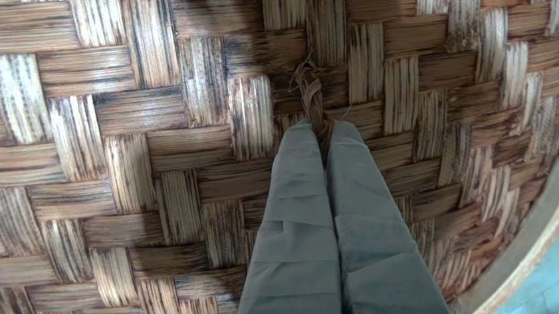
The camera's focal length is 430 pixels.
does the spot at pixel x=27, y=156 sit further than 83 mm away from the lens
yes
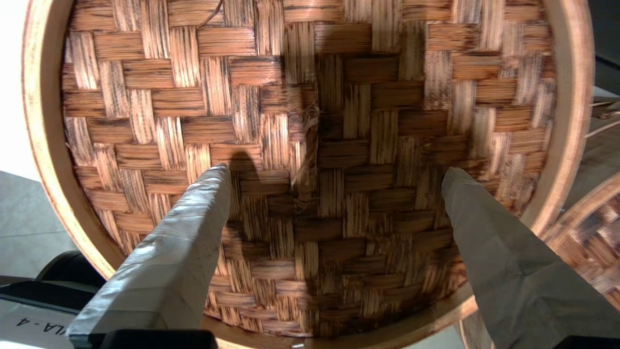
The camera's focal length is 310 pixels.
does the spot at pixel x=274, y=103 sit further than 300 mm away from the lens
no
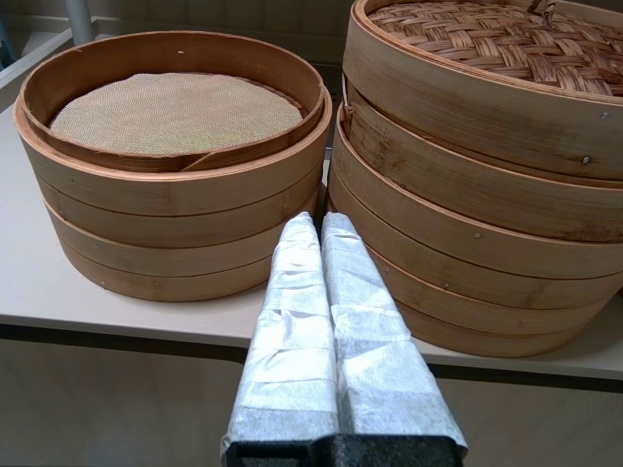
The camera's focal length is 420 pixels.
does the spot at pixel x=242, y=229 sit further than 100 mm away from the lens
yes
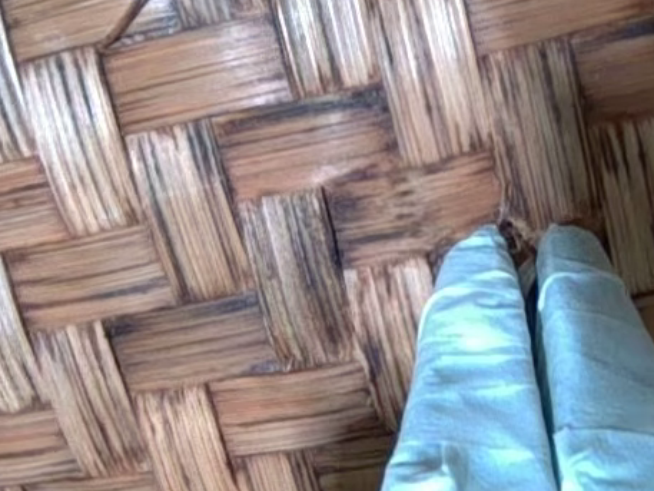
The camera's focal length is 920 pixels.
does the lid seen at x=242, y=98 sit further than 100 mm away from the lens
yes
